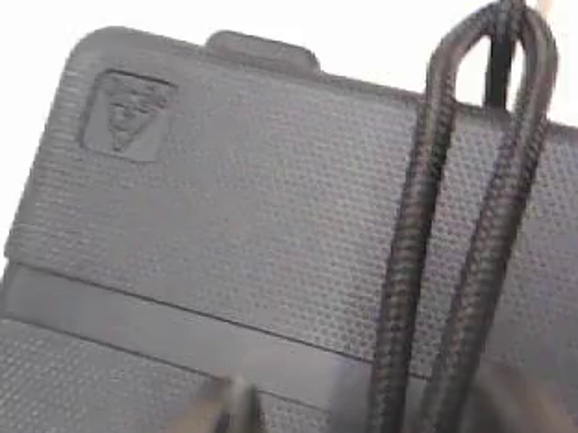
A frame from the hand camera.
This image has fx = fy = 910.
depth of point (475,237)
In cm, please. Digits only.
19.5
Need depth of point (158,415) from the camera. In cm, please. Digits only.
20.6
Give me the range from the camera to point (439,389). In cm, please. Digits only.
18.9
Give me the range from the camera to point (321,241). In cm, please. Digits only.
20.6
